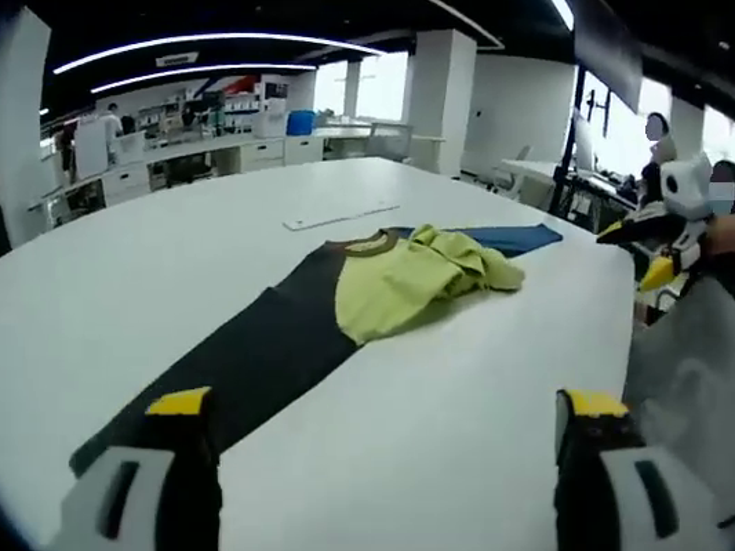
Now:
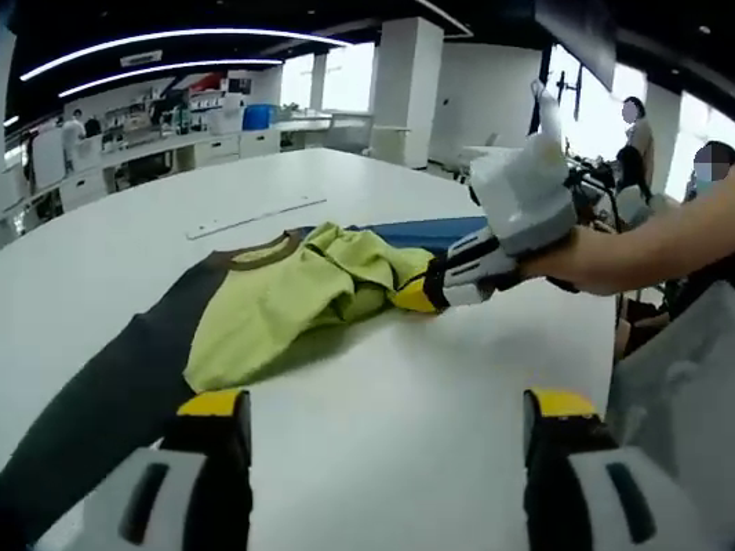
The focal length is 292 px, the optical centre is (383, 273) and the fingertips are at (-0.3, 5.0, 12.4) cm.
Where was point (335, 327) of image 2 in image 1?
[443, 300]
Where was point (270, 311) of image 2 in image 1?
[402, 284]
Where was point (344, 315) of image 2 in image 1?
[451, 291]
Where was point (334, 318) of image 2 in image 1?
[445, 293]
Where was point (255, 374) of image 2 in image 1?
[399, 328]
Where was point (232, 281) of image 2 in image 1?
[352, 264]
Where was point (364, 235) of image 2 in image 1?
[457, 235]
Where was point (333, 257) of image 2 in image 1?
[438, 249]
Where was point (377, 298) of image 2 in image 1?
[470, 281]
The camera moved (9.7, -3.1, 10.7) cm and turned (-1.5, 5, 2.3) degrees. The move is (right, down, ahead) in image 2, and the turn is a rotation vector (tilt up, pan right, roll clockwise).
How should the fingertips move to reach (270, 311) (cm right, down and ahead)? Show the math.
In image 1: (402, 284)
Lens distortion: small
Without the rotation = (402, 284) rotated by (1.5, -5, -2.3) degrees = (377, 276)
Shift in x = 377 - 270 = 107 px
Pixels from centre = 377 - 383 = -6 px
Depth = (focal length × move right - pixels from centre × move ahead) / shift = (292 × 9.7 - (-6) × 10.7) / 107 = (2832.4 - (-64.2)) / 107 = 2896.6 / 107 = 27.1 cm
Right of the camera ≈ -11.1 cm
Down from the camera ≈ 3.8 cm
Offset = (right, down, depth) - fingertips = (-11.1, 3.8, 27.1) - (-0.3, 5.0, 12.4) = (-10.8, -1.2, 14.7) cm
Between the fingers? no
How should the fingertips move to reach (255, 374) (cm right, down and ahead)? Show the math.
In image 1: (399, 328)
Lens distortion: too large to triangulate
Depth by eye ≈ 21.3 cm
Right of the camera ≈ -10.5 cm
Down from the camera ≈ 8.4 cm
Offset = (right, down, depth) - fingertips = (-10.5, 8.4, 21.3) - (-0.3, 5.0, 12.4) = (-10.2, 3.4, 8.9) cm
Between the fingers? no
